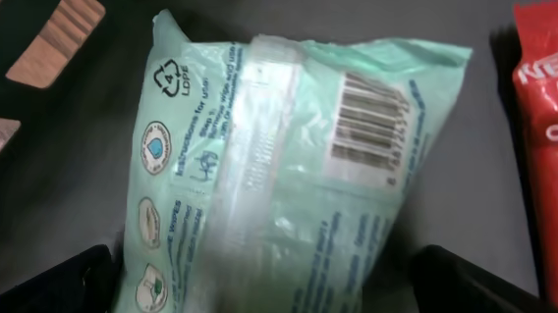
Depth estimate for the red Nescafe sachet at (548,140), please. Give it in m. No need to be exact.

The camera is 0.09 metres from the red Nescafe sachet at (548,140).

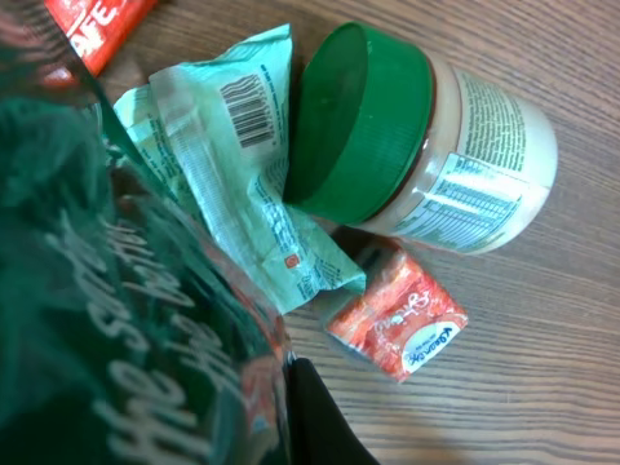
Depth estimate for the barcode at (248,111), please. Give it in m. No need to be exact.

The camera is 0.14 metres from the barcode at (248,111).

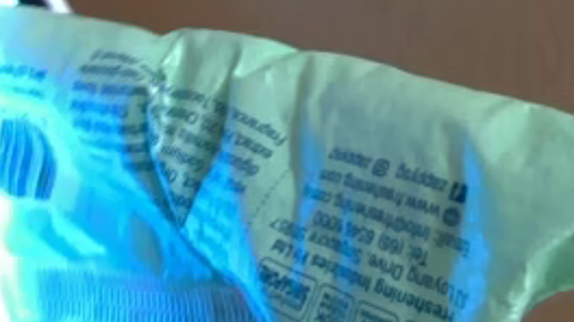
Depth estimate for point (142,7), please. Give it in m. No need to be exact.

The camera is 0.20 metres from point (142,7).

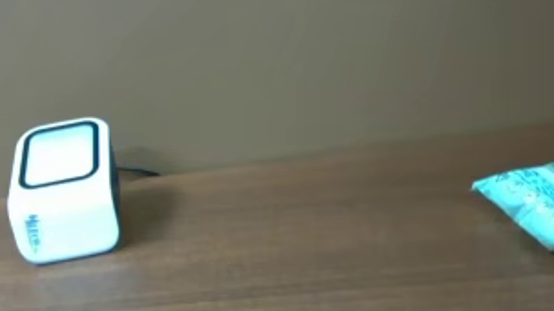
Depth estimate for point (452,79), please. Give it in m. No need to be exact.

The camera is 0.61 metres from point (452,79).

